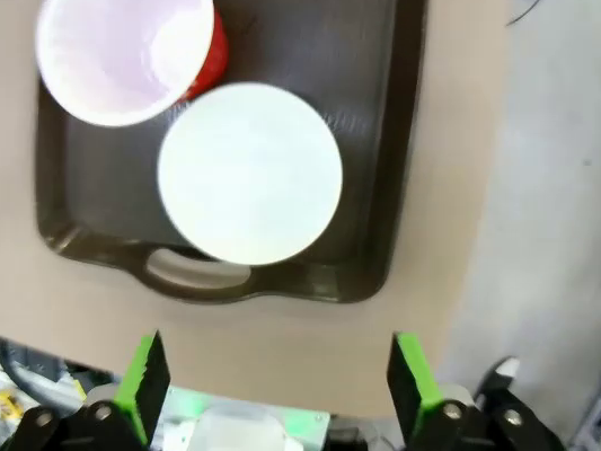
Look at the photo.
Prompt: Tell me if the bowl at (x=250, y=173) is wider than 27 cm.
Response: no

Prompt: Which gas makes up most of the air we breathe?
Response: Nitrogen

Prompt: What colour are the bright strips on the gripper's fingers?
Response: The strips are bright green.

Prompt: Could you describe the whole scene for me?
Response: A dark brown tray with a cut-out handle lies on a tan surface, with a round white dish-like object and a red container with a pale interior on it. Two black and green gripper fingers reach in from the bottom, where some partly visible equipment can be seen. A plain grey area fills the right side.

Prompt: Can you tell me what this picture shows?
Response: It shows a dark tray with a handle on a tan surface, holding a round white item and a red item with a pale inside, seen from above with gripper fingers at the bottom edge.

